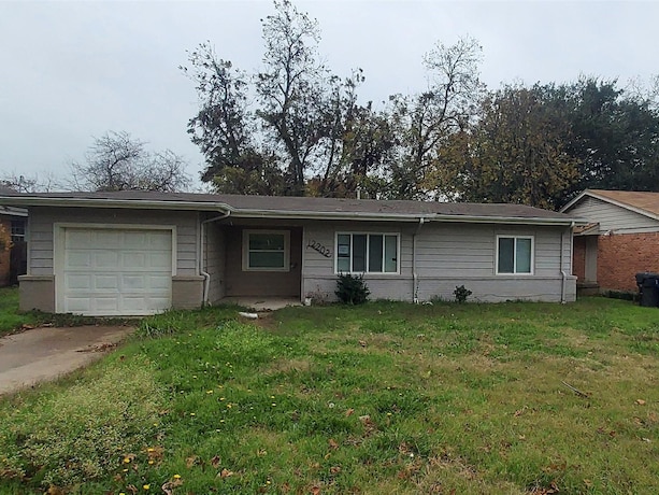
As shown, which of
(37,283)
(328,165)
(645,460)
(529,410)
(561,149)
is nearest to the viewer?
(645,460)

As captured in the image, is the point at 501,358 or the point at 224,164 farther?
the point at 224,164

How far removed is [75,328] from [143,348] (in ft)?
11.5

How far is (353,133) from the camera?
82.9 feet

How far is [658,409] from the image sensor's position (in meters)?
4.31

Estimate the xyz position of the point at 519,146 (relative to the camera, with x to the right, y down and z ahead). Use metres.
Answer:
(8.84, -4.68, 21.33)

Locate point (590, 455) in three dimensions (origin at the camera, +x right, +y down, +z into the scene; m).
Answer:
(1.97, 1.58, 3.38)

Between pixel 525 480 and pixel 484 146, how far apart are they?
20512 mm

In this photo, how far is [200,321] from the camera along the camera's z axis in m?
9.88

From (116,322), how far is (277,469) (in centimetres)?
821

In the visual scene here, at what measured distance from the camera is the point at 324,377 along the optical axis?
568 cm

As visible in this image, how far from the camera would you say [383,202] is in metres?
15.2

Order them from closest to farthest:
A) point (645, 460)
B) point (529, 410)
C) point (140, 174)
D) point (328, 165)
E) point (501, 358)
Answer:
point (645, 460) < point (529, 410) < point (501, 358) < point (328, 165) < point (140, 174)

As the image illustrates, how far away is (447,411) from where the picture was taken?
442 centimetres

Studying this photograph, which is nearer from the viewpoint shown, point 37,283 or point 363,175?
point 37,283

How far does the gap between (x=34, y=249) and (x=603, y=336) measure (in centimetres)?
1158

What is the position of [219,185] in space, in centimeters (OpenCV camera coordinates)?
(-520, -306, 2527)

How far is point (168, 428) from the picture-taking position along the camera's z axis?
13.8 feet

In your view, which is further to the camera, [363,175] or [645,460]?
[363,175]

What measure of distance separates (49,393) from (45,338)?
429 centimetres

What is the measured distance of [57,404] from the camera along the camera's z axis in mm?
4403

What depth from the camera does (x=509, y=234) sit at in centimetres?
1285

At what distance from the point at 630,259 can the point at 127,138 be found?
30.8 metres
